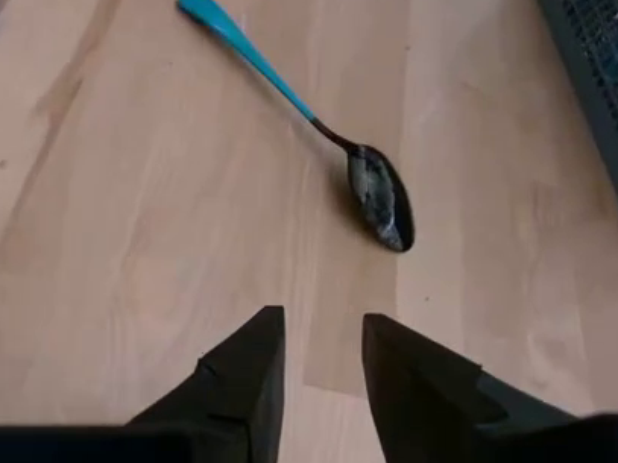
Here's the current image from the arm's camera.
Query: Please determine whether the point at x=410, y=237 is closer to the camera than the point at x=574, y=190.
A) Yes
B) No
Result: A) Yes
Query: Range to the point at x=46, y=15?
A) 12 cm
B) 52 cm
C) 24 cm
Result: C) 24 cm
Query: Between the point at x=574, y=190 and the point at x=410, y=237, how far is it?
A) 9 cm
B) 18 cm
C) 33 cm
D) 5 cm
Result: B) 18 cm
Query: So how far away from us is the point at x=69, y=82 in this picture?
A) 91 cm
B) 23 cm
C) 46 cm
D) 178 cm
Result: B) 23 cm
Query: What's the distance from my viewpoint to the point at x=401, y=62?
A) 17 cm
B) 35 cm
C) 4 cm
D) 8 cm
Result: B) 35 cm
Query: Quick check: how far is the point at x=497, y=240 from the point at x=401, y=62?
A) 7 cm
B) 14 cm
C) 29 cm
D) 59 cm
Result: B) 14 cm
